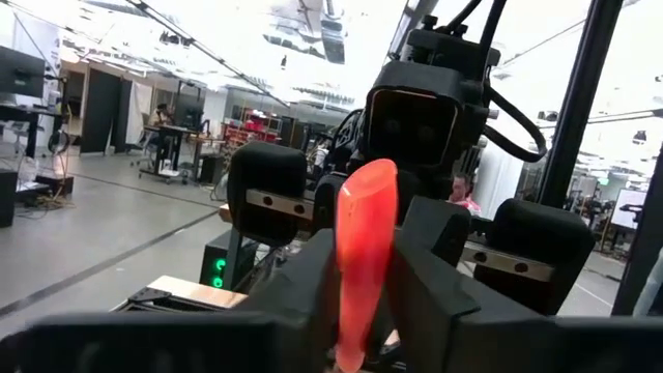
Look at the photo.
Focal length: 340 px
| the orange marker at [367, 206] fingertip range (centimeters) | 3 |
